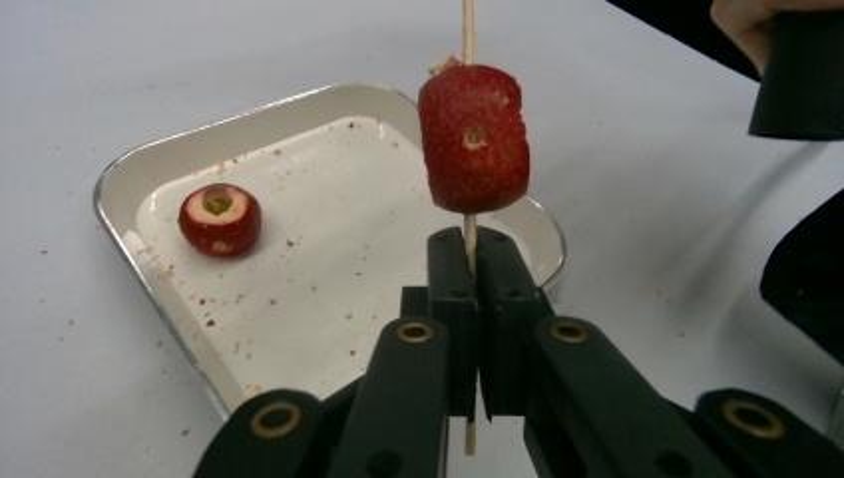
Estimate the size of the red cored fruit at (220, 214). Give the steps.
Actual size ≈ 2.8 cm
Edge pixels: (220, 184), (220, 255)
Size in pixels = 255 − 184 = 71 px
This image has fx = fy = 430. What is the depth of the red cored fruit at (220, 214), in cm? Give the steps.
Depth = focal length × actual size ÷ size in pixels = 430 × 2.8 ÷ 71 = 17.0 cm
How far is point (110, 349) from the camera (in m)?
0.144
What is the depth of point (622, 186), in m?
0.251
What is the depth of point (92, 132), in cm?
20.2
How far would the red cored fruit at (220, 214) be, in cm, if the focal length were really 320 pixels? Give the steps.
Depth = focal length × actual size ÷ size in pixels = 320 × 2.8 ÷ 71 = 12.6 cm
